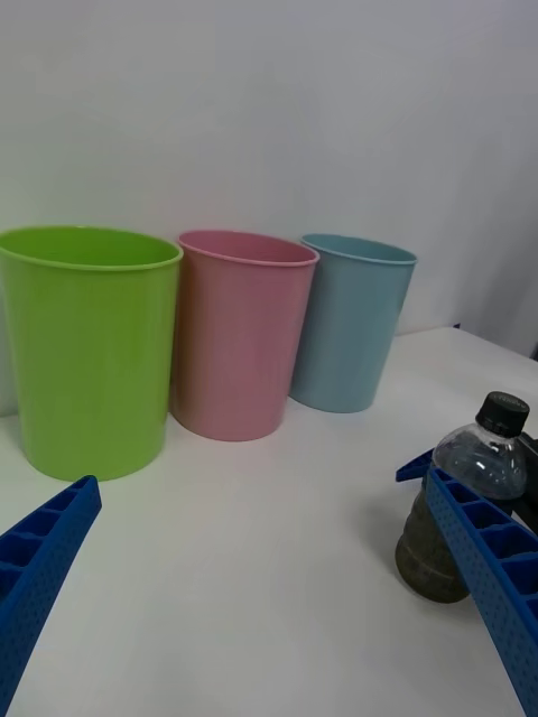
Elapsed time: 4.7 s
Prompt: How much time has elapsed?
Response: The elapsed time is 4.7 seconds.

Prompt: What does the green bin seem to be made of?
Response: It seems to be made of smooth plastic.

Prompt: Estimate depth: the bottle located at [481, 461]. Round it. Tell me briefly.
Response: Close to 30 cm.

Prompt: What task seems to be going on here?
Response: A gripper seems to be picking up or moving a bottle near three bins.

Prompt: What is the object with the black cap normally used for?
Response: Holding a drink or other liquid

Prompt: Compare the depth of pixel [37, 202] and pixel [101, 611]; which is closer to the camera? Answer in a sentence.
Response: Pretty sure it's pixel [101, 611].

